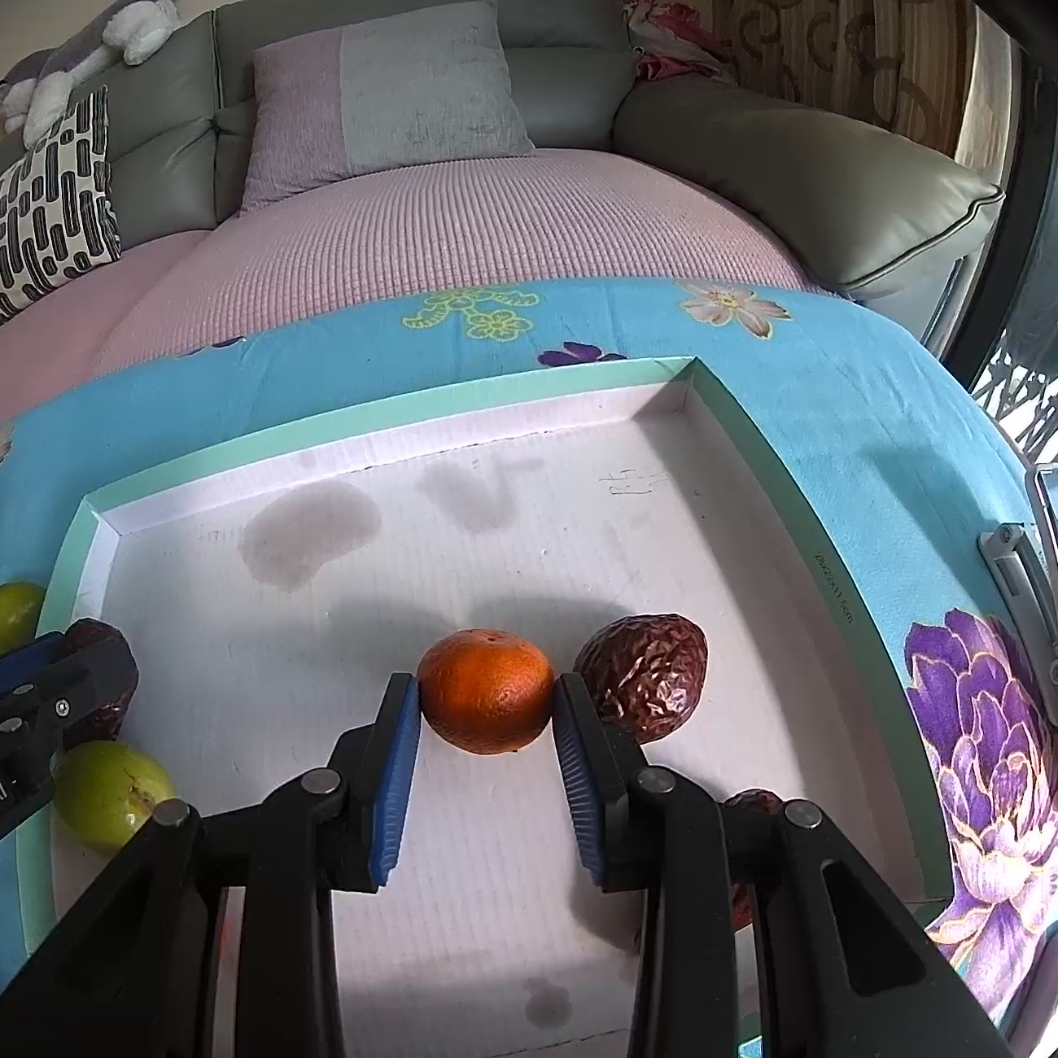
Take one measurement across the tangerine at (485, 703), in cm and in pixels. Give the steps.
Real size ≈ 3.1 cm
Edges: (485, 629), (485, 754)
Size in the image = 754 - 629 = 125 px
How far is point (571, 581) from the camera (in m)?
0.171
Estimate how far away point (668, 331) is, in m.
0.253
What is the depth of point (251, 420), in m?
0.239
